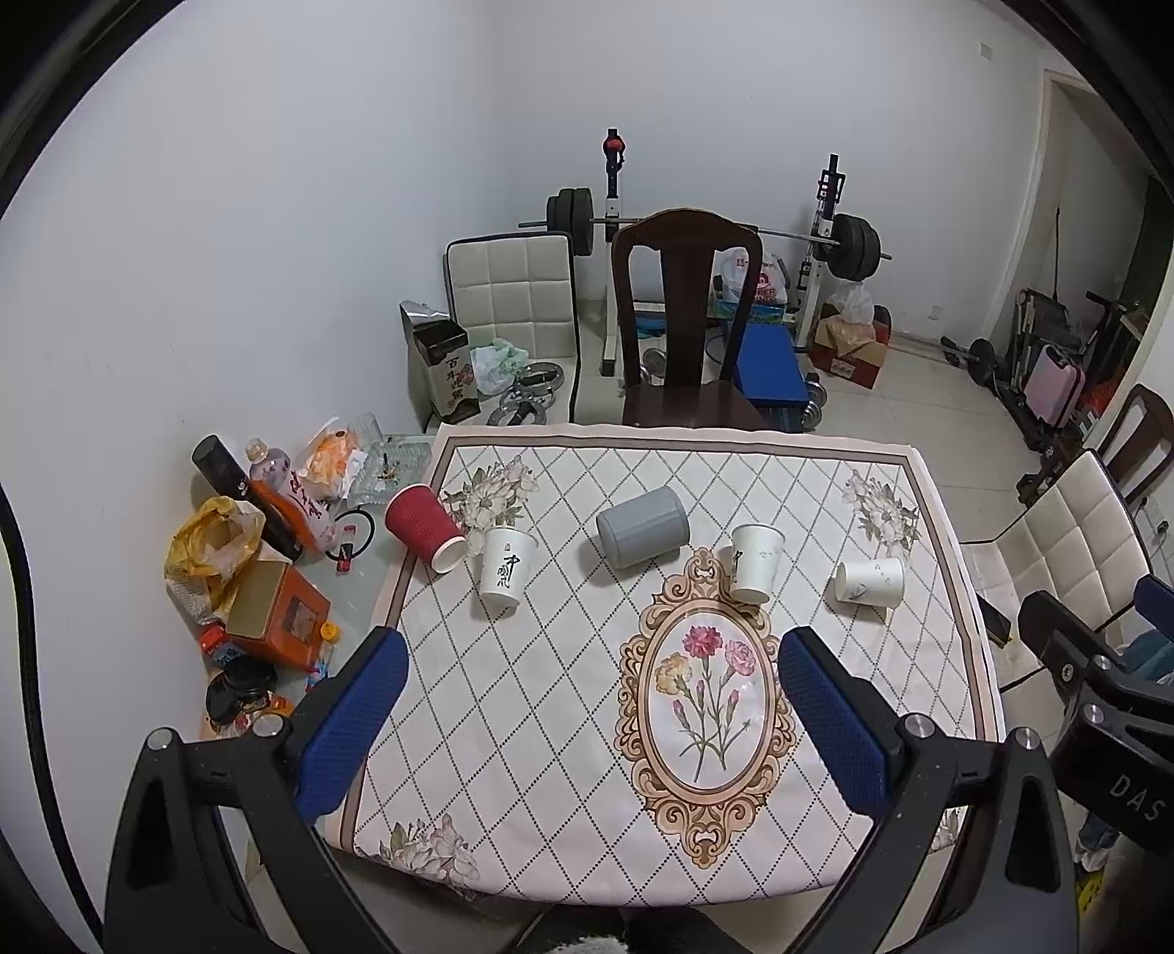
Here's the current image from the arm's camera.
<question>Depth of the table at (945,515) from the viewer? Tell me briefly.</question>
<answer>Close to 61.0 cm.</answer>
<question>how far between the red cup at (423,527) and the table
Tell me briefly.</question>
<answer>84.3 cm or so.</answer>
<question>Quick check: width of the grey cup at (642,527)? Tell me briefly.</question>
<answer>Around 11.4 cm across.</answer>
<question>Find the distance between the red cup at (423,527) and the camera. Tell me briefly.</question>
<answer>Approximately 57.0 cm.</answer>
